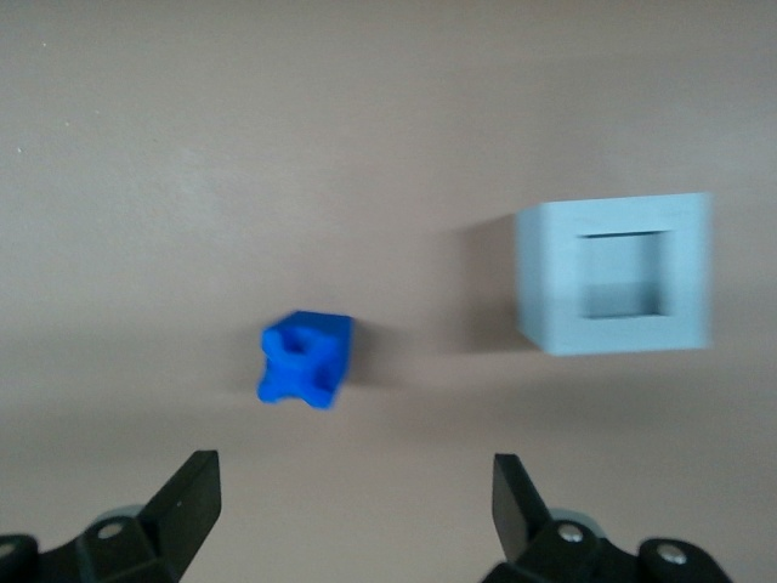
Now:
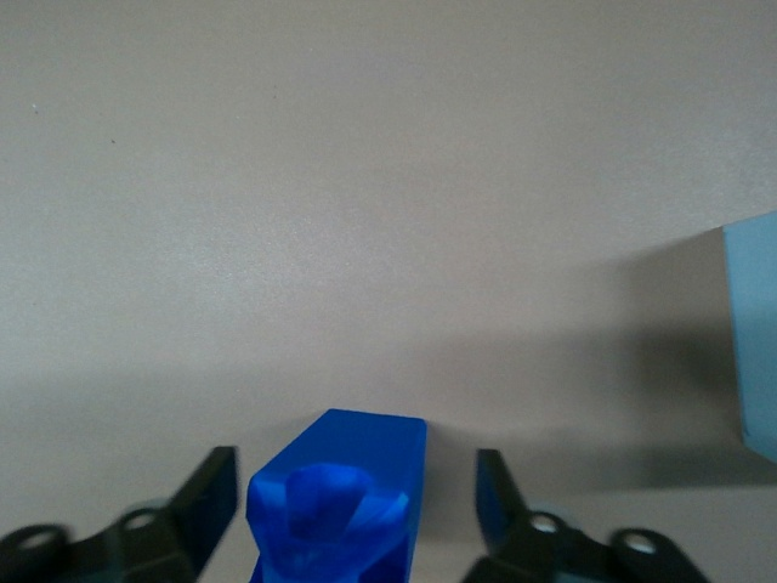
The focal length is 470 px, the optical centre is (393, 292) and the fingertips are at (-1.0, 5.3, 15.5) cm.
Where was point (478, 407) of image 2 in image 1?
[382, 308]
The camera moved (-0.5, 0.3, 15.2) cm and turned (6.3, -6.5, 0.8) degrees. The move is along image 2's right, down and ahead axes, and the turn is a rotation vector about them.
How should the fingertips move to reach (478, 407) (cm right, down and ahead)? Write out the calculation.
In image 1: (382, 308)
Lens distortion: small
With the camera's turn undone = (382, 308) rotated by (-6.3, 6.5, -0.8) degrees = (436, 360)
Parallax in y = 360 - 407 = -47 px
Pixels from centre = 360 - 292 = 68 px
Depth = (focal length · move down - pixels from centre · move ahead) / parallax = (470 · 0.3 - 68 · 15.2) / (-47) = (141 - 1033.6) / (-47) = -892.6 / (-47) = 19.0 cm
Right of the camera = (x - centre x) · depth / focal length = (478 - 393) · 19.0 / 470 = 3.4 cm
Down from the camera = (y - centre y) · depth / focal length = (407 - 292) · 19.0 / 470 = 4.6 cm
Offset = (right, down, depth) - fingertips = (3.4, 4.6, 19.0) - (-1.0, 5.3, 15.5) = (4.4, -0.7, 3.5) cm
Between the fingers? no
